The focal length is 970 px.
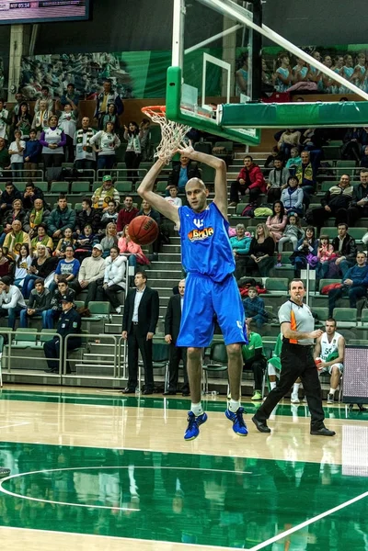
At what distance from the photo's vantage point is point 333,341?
1505 centimetres

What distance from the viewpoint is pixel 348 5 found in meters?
24.1

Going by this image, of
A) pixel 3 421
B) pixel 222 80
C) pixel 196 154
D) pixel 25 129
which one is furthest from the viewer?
pixel 25 129

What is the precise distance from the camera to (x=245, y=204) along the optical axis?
19891 mm

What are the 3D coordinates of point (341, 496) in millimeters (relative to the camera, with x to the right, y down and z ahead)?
(1248, 1750, 7688)

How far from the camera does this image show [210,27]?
959 centimetres

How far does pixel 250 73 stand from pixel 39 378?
29.9 ft

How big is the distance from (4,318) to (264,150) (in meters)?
8.39

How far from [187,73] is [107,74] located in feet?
56.5

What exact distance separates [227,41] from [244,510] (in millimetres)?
4970

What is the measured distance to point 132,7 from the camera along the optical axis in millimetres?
26391

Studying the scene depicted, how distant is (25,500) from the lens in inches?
288

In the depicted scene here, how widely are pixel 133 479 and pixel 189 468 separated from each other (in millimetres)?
807

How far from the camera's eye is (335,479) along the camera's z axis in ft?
27.7

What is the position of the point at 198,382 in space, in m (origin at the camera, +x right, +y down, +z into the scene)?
(0.11, 0.84, 7.66)

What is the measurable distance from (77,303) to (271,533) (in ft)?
40.9

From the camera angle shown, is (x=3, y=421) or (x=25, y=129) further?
(x=25, y=129)

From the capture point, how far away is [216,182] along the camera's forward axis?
24.8 ft

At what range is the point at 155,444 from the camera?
34.3 feet

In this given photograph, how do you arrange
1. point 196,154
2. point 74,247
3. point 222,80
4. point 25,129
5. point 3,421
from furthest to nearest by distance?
1. point 25,129
2. point 74,247
3. point 3,421
4. point 222,80
5. point 196,154

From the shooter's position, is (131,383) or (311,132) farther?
(311,132)

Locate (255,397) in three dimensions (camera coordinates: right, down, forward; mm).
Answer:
(1119, 1914, 15258)

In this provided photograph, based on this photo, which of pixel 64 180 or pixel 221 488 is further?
pixel 64 180
